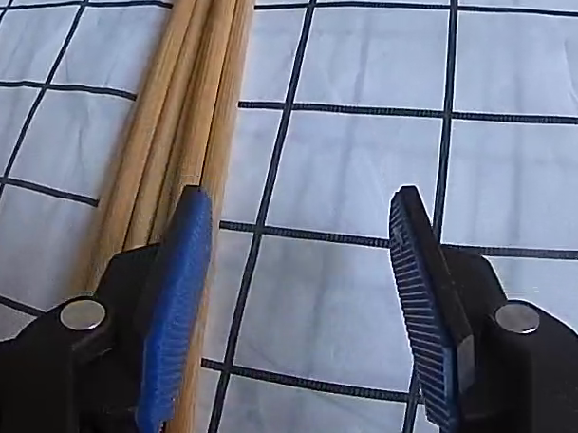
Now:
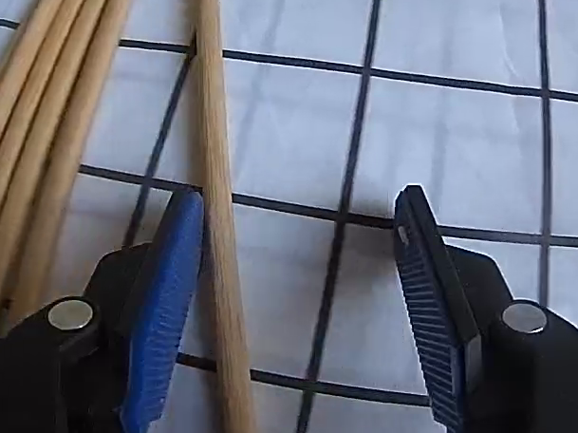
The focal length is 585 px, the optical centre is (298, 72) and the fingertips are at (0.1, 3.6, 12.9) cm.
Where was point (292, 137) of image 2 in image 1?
[385, 179]
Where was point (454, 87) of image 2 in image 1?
[526, 123]
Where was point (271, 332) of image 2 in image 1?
[375, 354]
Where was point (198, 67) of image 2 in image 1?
[295, 121]
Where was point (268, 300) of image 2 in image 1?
[371, 326]
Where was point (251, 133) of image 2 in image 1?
[348, 178]
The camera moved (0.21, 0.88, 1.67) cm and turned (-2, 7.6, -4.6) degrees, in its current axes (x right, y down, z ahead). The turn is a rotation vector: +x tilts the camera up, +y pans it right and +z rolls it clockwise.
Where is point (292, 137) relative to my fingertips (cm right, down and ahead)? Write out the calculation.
Same point in image 1: (385, 179)
Lens distortion: too large to triangulate
Depth ≈ 13.9 cm
Right of the camera = (x - centre x) × depth / focal length = (292 - 298) × 13.9 / 585 = -0.1 cm
Down from the camera = (y - centre y) × depth / focal length = (137 - 72) × 13.9 / 585 = 1.5 cm
From the fingertips = (right, down, depth) - fingertips = (-0.1, 1.5, 13.9) - (0.1, 3.6, 12.9) = (-0.2, -2.1, 1.0) cm
Would closing now pinch that exact spot? maybe
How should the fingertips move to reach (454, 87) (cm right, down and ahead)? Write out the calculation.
Same point in image 1: (526, 123)
Lens distortion: too large to triangulate
Depth ≈ 14.3 cm
Right of the camera = (x - centre x) × depth / focal length = (454 - 298) × 14.3 / 585 = 3.8 cm
Down from the camera = (y - centre y) × depth / focal length = (87 - 72) × 14.3 / 585 = 0.4 cm
From the fingertips = (right, down, depth) - fingertips = (3.8, 0.4, 14.3) - (0.1, 3.6, 12.9) = (3.7, -3.2, 1.4) cm
Would closing now pinch that exact spot? no
